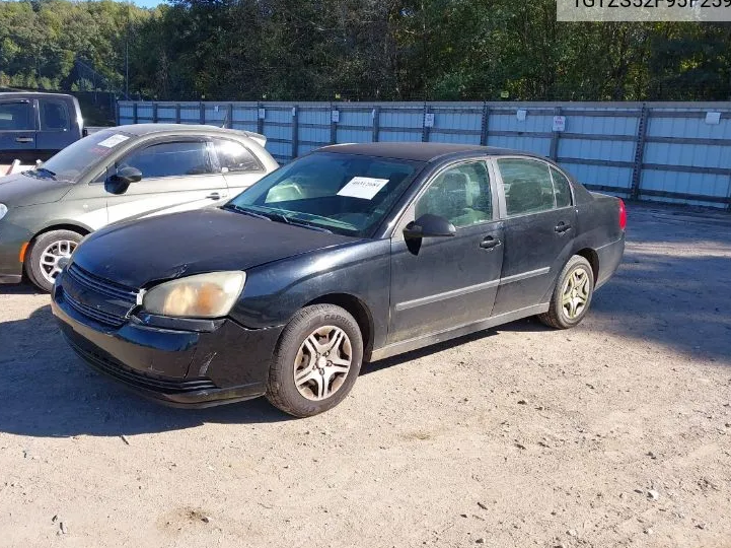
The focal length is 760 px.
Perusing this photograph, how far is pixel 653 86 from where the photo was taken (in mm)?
23446

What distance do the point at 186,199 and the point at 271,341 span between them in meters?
3.70

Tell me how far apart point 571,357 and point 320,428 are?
2389 millimetres

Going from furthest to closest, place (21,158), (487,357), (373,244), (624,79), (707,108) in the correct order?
(624,79)
(707,108)
(21,158)
(487,357)
(373,244)

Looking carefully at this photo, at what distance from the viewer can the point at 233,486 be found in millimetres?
3714

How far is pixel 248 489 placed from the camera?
3692 mm

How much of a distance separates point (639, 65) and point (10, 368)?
84.4 feet

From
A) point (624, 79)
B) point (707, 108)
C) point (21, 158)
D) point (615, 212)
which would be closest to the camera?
point (615, 212)

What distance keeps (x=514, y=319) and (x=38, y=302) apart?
4204 mm

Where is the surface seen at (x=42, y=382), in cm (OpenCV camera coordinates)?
(-210, 70, 490)

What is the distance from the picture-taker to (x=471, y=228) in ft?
17.6

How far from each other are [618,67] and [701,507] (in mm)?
25318

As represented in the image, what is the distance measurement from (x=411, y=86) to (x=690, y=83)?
12.1 metres

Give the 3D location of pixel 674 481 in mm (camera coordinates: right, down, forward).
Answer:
(1632, 1094, 3971)

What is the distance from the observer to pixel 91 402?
4.62 m

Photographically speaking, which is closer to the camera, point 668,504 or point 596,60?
point 668,504

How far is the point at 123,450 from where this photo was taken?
404 centimetres

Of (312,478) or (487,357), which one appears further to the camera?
(487,357)

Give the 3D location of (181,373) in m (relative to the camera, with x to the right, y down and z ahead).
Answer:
(-0.97, 0.53, 4.01)

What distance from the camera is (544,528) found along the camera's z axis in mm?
3467

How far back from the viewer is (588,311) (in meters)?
7.18

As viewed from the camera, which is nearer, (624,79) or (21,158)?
(21,158)

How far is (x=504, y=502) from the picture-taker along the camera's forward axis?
3.68m
